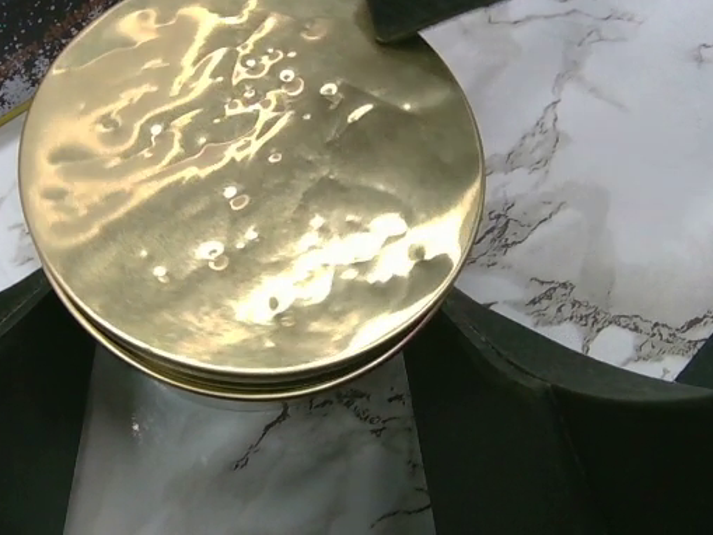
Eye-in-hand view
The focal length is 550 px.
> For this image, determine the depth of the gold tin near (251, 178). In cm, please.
9.3
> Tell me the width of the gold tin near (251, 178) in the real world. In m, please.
0.080
